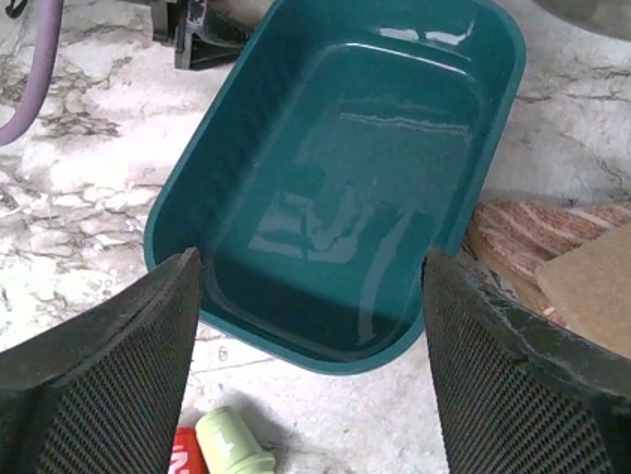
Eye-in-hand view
Question: Quick sanity check: the spot at (388, 294) more than 20 inches out from the camera?
Answer: No

Question: distance from the spot at (474, 84) to the spot at (489, 363)? Reply in plain English.
Answer: distance from the spot at (474, 84) to the spot at (489, 363) is roughly 13.2 inches

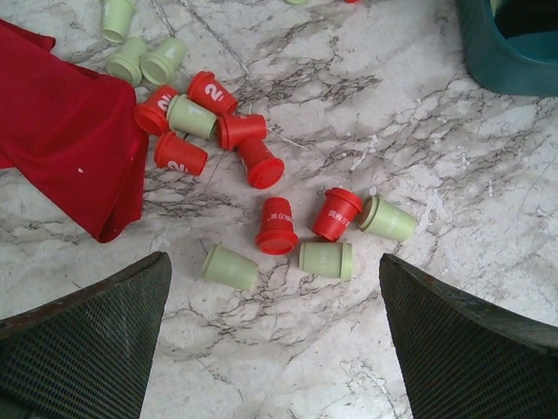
Question: Quick sanity check: the spot at (11, 342) more than 2 inches out from the camera?
Answer: Yes

Question: distance from the spot at (552, 182) to the spot at (38, 247)? Reply in plain English.
Answer: distance from the spot at (552, 182) to the spot at (38, 247) is roughly 19.3 inches

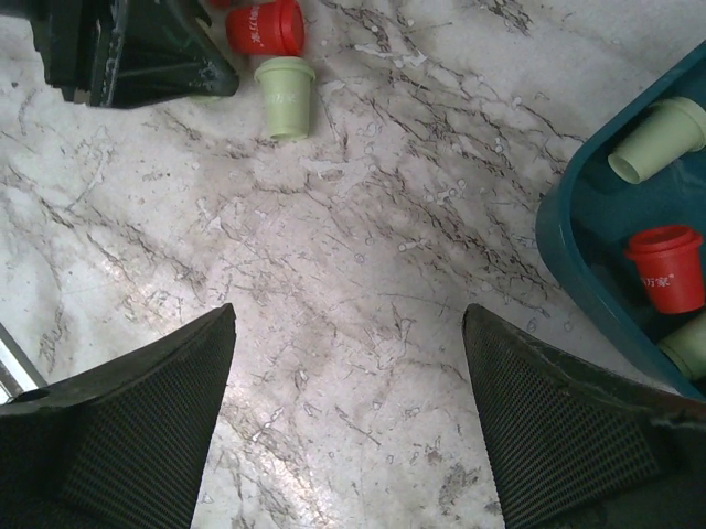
Question: Quick sanity check: the spot at (631, 514) more than 4 inches out from the camera?
Answer: No

Question: distance from the spot at (483, 391) to the spot at (85, 413)? Reply in plain English.
Answer: distance from the spot at (483, 391) to the spot at (85, 413) is roughly 3.9 inches

